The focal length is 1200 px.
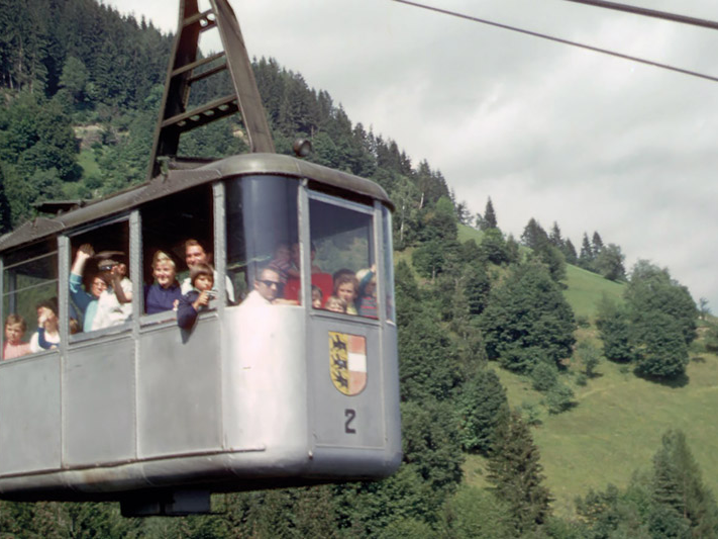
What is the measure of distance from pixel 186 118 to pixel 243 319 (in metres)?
3.54

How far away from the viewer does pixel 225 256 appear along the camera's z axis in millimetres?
10845

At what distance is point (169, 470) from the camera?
431 inches

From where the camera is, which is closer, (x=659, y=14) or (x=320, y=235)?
(x=659, y=14)

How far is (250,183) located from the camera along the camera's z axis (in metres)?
11.0

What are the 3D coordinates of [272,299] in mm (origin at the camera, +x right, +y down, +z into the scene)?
(-781, 272, 10769)

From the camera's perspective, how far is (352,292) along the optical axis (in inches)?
458

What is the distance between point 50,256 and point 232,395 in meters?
3.34

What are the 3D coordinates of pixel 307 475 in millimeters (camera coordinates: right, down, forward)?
(-464, 1854, 10779)

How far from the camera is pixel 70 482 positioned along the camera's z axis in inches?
474

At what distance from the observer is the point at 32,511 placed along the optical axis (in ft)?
196

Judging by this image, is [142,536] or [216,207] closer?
[216,207]

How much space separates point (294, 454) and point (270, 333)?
109cm

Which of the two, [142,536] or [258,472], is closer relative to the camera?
[258,472]

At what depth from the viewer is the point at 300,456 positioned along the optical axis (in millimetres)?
10529

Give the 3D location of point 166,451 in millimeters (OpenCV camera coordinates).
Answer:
(-1771, 1669, 10990)

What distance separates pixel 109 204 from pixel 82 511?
51.1 m

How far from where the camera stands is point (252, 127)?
12.6 metres

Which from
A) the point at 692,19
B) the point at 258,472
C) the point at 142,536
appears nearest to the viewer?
the point at 692,19

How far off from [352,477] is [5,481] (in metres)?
4.07

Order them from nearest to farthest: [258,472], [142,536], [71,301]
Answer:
[258,472], [71,301], [142,536]

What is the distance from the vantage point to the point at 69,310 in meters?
12.3

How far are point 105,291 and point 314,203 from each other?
2.44 meters
